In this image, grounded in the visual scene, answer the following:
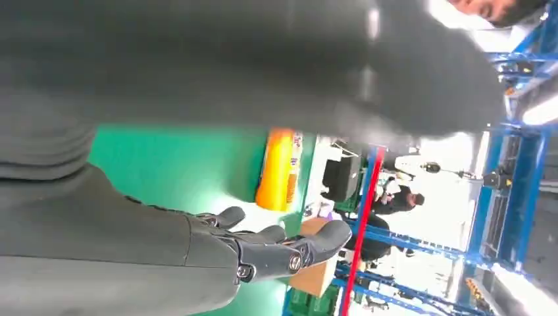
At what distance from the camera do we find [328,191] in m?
1.079

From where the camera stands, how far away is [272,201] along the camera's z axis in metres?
0.587

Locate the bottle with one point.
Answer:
(279, 168)

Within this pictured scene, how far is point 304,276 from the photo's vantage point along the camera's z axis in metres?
0.935
